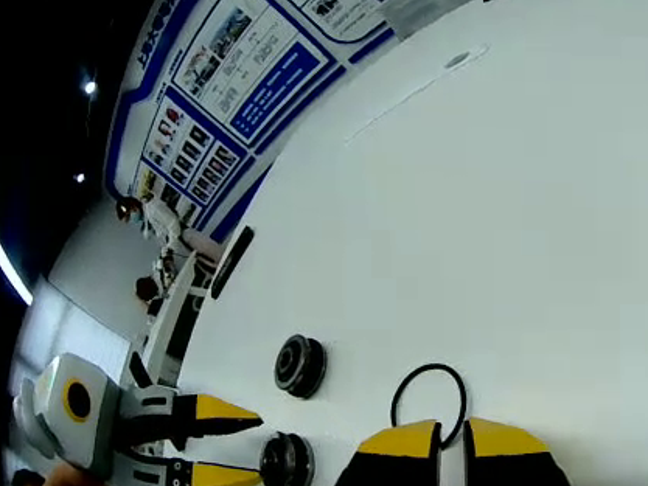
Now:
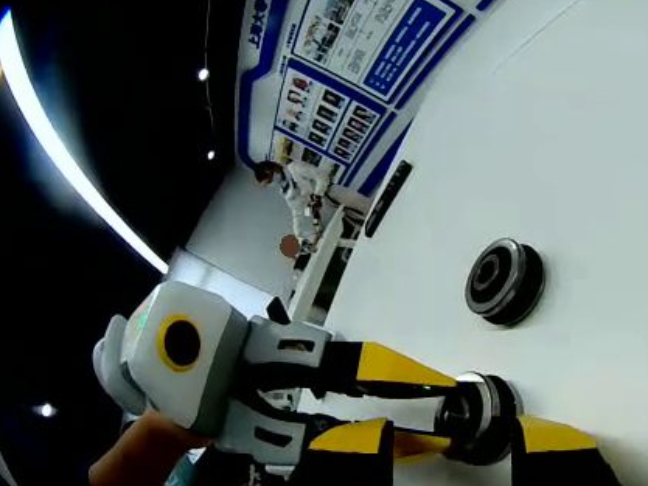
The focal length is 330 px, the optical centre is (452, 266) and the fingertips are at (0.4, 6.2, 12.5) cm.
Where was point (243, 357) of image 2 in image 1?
[118, 414]
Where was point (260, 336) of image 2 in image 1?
[128, 398]
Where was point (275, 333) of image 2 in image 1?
[138, 394]
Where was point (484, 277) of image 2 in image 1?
[284, 362]
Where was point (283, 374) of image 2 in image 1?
[147, 427]
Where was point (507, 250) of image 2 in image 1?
[298, 344]
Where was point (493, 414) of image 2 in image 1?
[291, 460]
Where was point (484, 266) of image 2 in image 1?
[284, 354]
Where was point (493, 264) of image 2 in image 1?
[289, 354]
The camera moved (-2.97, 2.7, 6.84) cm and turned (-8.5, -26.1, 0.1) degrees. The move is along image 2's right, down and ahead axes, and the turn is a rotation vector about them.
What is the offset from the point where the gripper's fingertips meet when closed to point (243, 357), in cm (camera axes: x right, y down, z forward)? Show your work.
Same point in image 1: (118, 414)
Lens distortion: too large to triangulate
Depth by eye: about 14.5 cm
Right of the camera: about -11.1 cm
Down from the camera: about 4.8 cm
From the fingertips = (right, down, depth) - fingertips = (-11.1, 4.8, 14.5) - (0.4, 6.2, 12.5) = (-11.5, -1.4, 2.0) cm
Between the fingers? no
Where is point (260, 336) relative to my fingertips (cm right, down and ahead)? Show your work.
Same point in image 1: (128, 398)
Lens distortion: too large to triangulate
Depth by eye: about 15.7 cm
Right of the camera: about -10.6 cm
Down from the camera: about 3.8 cm
From the fingertips = (right, down, depth) - fingertips = (-10.6, 3.8, 15.7) - (0.4, 6.2, 12.5) = (-11.0, -2.4, 3.2) cm
Between the fingers? no
